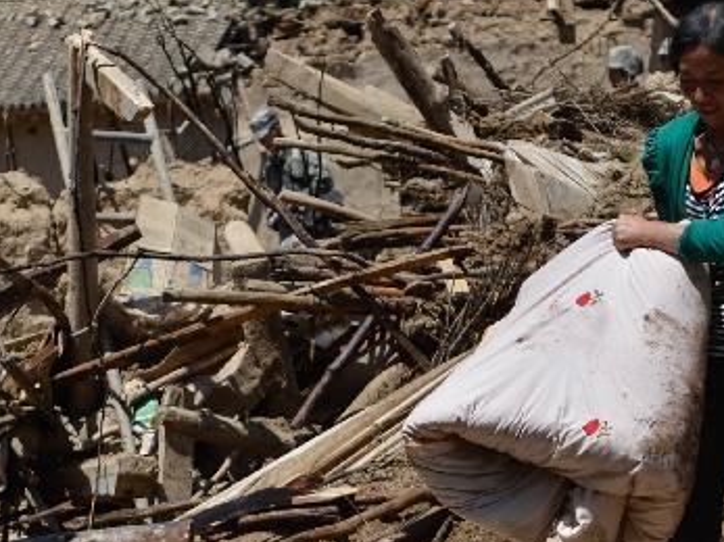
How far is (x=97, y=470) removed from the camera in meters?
7.77

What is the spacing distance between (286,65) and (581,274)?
807 centimetres

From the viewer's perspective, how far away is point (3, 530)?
256 inches

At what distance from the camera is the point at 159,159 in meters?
11.0

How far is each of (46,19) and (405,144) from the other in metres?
12.6

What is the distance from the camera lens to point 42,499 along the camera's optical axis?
7332 mm

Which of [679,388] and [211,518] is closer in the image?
[679,388]

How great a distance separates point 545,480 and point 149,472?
3.58 m

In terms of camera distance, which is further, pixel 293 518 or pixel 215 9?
pixel 215 9

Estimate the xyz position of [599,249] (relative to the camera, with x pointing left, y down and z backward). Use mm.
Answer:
(-512, -46, -4683)

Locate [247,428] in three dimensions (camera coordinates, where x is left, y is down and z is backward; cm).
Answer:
(46, 63, -846)

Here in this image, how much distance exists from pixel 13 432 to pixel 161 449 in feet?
3.27

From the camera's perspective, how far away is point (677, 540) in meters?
4.60

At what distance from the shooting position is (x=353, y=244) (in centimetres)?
973

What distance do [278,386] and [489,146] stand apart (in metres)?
2.11

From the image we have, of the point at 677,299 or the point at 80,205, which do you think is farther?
the point at 80,205

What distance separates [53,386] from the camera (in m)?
7.56

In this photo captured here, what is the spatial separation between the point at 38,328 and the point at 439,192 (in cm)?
251

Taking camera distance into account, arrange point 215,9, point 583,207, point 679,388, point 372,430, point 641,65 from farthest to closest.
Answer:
point 215,9, point 641,65, point 583,207, point 372,430, point 679,388

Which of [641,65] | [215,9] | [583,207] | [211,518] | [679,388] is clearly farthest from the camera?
[215,9]

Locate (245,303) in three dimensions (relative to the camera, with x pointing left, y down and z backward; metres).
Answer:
(0.47, 0.13, -8.54)

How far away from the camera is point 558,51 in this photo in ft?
68.2

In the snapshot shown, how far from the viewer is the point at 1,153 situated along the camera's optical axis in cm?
2073
